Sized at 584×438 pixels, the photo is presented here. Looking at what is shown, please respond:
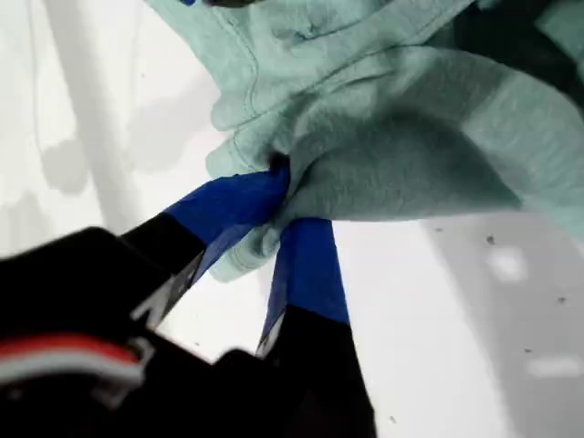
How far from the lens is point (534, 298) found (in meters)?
0.208
